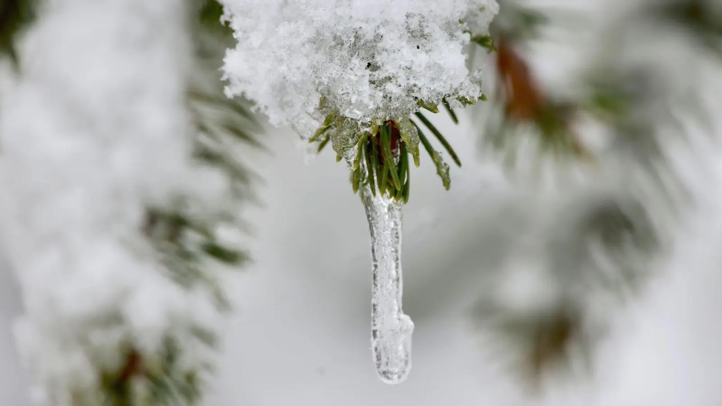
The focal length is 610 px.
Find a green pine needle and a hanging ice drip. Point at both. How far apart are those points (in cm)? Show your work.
Green pine needle: pixel (440, 138), depth ~ 10.3 cm
Hanging ice drip: pixel (386, 261), depth ~ 11.2 cm
Difference across the image ~ 2.3 cm
Depth difference = 11.2 - 10.3 = 0.9 cm
Straight-line distance = sqrt(difference across the image**2 + depth difference**2) = sqrt(2.3**2 + 0.9**2) = 2.5 cm
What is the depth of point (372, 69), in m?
0.09
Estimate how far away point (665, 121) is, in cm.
15.7
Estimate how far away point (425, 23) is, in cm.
9.0
